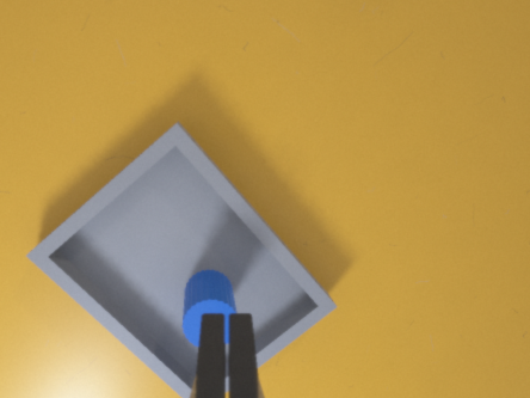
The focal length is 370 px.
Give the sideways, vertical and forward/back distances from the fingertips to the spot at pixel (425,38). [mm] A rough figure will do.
right: 99mm; up: 98mm; forward: 96mm
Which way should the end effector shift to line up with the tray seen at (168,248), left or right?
left
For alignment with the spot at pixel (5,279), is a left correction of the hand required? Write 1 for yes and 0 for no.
1
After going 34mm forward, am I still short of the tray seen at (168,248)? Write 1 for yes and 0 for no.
1
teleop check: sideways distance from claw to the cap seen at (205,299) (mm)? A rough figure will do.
left: 10mm
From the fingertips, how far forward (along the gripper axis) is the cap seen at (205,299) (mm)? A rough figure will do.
approximately 45mm
